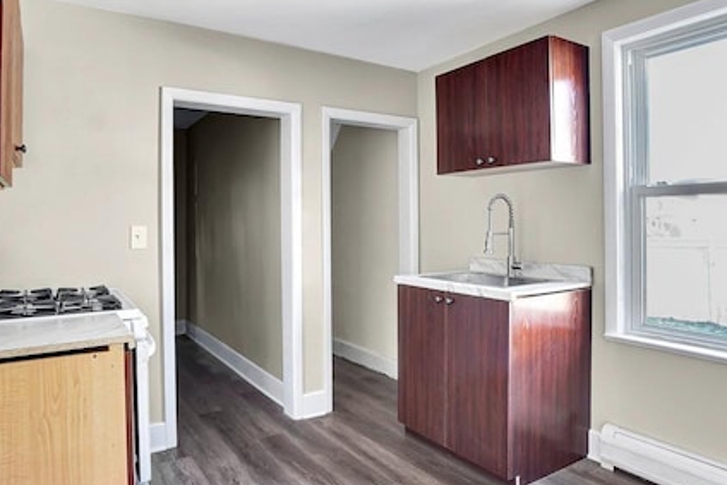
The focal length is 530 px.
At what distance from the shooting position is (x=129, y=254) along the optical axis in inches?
111

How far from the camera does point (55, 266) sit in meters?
2.65

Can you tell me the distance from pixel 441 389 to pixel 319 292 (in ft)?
3.45

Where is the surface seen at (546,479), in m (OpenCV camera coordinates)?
(0.87, 1.11, 2.54)

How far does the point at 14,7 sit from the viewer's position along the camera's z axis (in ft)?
5.56

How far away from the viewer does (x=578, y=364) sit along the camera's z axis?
8.81ft

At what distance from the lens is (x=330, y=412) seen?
3.46 m

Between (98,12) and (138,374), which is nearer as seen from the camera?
(138,374)

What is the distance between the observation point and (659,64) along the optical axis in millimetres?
2455

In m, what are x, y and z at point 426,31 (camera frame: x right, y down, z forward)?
(0.37, -1.24, 3.02)

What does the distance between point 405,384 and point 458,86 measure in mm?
1720

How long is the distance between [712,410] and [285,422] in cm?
225

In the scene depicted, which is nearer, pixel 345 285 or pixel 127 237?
pixel 127 237

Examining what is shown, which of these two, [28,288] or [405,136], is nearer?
[28,288]

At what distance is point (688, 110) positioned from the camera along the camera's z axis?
7.73 feet

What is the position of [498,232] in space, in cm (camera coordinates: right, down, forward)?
(82, -7, 320)

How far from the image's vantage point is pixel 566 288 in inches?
103

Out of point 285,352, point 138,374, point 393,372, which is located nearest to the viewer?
point 138,374

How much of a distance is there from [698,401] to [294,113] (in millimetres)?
2596

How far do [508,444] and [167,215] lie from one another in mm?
2077

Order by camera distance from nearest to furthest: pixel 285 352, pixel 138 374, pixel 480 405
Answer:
pixel 138 374, pixel 480 405, pixel 285 352

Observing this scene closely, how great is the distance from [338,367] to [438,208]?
5.53ft

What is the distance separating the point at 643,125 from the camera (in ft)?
8.29
